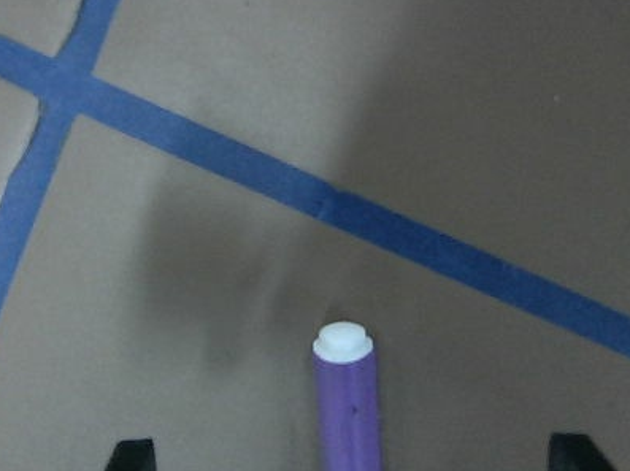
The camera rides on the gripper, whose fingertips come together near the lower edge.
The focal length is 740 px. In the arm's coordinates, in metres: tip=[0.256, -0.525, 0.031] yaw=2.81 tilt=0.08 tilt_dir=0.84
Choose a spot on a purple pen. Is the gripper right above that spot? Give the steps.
Purple pen: pixel (345, 357)
Spot straight below the gripper: (344, 408)
Offset right in the image ≈ 0.000 m
Offset up in the image ≈ 0.015 m
Image right, in the arm's axes = (cos(yaw), sin(yaw)) = (cos(2.81), sin(2.81)) = (-0.946, 0.326)
Image up, in the arm's axes = (-sin(yaw), cos(yaw)) = (-0.326, -0.946)
Move = offset right × image right + offset up × image up = 0.000 × (-0.946, 0.326) + 0.015 × (-0.326, -0.946) = (-0.005, -0.014) m
Target = tip + move = (0.256, -0.525) + (-0.005, -0.014) = (0.251, -0.539) m
Length of the move = √((-0.005)² + (-0.014)²) = 0.015 m
Lined up (within 0.02 m)? 0.015 < 0.02, so yes
